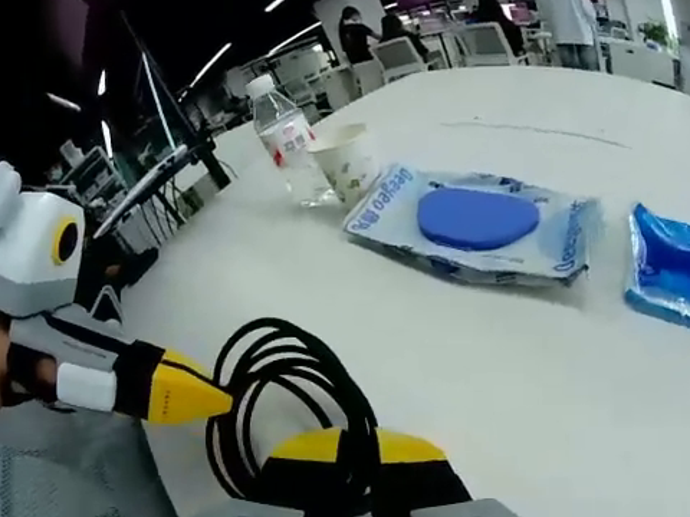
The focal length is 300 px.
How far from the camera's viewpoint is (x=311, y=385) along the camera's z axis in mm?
182

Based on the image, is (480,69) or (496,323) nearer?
(496,323)

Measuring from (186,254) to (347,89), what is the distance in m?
4.281

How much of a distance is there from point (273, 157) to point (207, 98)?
6050mm

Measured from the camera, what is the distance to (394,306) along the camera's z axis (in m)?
0.209

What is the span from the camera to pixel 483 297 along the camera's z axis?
183 millimetres

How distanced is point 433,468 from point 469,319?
0.123 m

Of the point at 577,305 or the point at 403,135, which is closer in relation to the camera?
the point at 577,305

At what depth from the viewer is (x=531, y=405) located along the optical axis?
0.393 feet

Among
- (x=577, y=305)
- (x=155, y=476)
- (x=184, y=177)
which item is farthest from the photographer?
(x=184, y=177)

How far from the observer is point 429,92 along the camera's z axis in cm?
65.6

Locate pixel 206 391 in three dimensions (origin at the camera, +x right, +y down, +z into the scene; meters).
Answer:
(-0.072, 0.065, 0.132)

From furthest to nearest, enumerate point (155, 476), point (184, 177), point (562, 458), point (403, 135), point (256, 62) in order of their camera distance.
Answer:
point (256, 62)
point (184, 177)
point (403, 135)
point (155, 476)
point (562, 458)

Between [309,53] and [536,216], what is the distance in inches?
231.08

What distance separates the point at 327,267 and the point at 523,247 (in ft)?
0.550

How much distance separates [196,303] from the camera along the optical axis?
0.333 m

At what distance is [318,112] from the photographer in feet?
15.328

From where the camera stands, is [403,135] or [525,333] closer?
[525,333]

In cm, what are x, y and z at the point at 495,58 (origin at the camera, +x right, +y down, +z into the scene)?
(117.2, -167.9, 183.8)

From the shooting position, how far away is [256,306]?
0.274 meters

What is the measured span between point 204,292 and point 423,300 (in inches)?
10.53

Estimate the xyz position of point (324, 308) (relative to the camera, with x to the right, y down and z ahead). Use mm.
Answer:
(-17, 39, 237)

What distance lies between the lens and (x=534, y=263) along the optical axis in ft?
0.559
